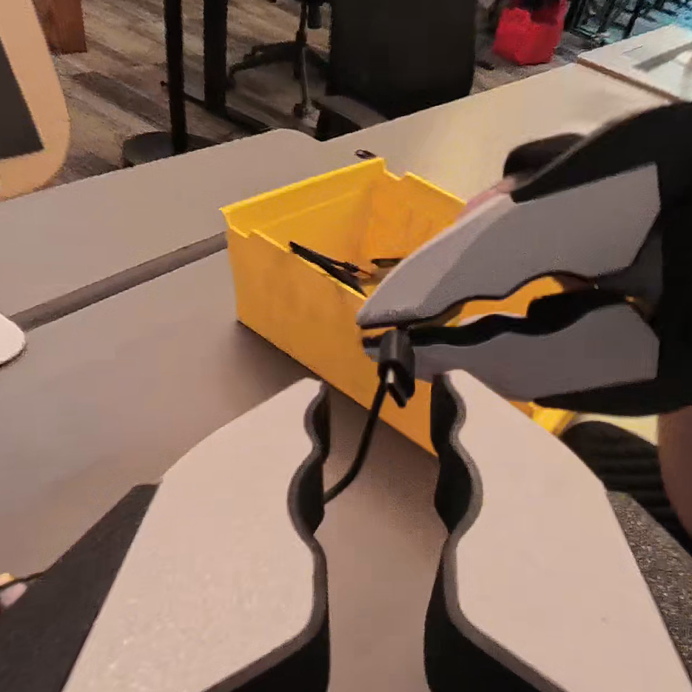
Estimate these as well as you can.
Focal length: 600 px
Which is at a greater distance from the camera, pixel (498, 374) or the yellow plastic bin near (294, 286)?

The yellow plastic bin near (294, 286).

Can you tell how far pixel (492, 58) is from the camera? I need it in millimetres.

Approximately 4513 mm.

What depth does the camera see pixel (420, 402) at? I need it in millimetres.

Approximately 435 mm.

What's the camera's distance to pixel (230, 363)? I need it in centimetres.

Approximately 49.9 cm.

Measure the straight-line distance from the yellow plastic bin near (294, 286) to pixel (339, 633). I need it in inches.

Approximately 10.0 in.

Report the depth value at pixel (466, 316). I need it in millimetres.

Approximately 593 mm.

